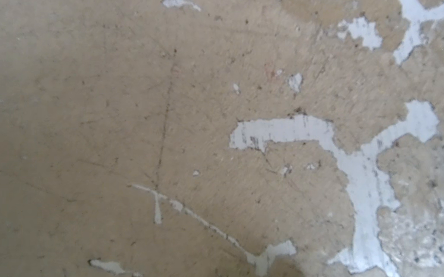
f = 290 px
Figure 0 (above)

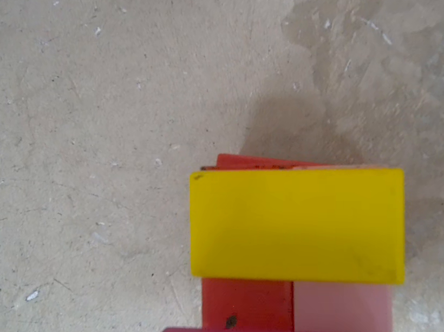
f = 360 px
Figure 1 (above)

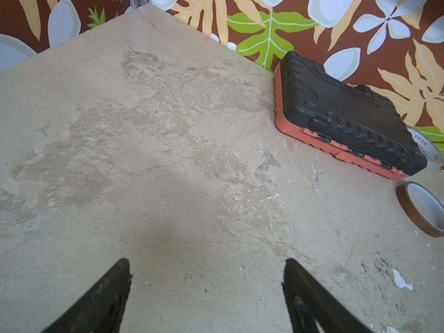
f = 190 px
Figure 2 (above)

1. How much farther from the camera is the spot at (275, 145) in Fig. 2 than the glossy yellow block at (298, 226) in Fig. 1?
0.220m.
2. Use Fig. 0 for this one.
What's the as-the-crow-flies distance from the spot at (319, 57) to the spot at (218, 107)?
0.039m.
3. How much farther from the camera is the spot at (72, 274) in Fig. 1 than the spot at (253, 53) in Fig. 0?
0.079m.
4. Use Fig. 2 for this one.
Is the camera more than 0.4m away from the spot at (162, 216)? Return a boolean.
False
